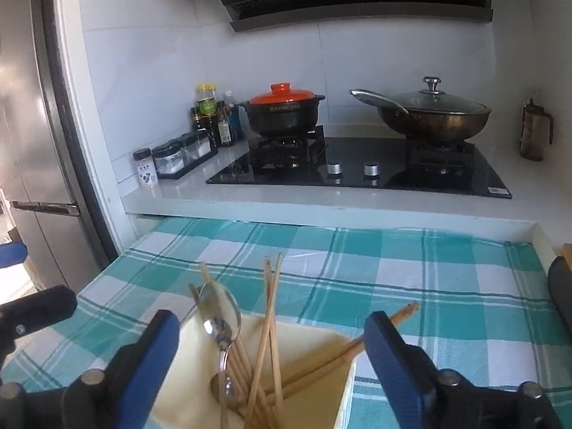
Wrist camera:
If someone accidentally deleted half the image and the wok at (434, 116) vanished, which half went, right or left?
right

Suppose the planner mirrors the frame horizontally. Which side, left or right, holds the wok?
left

